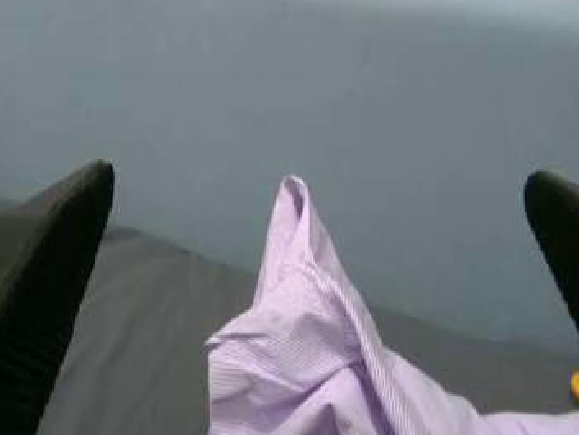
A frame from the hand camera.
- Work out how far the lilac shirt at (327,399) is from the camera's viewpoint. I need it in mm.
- About 401 mm.
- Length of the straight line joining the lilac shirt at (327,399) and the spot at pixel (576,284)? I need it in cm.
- About 30.4 cm.
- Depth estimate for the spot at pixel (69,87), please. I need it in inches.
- About 35.8 in.
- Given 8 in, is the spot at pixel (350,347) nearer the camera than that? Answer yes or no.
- No.
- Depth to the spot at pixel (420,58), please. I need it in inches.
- About 29.9 in.
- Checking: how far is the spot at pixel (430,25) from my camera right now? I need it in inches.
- About 29.5 in.
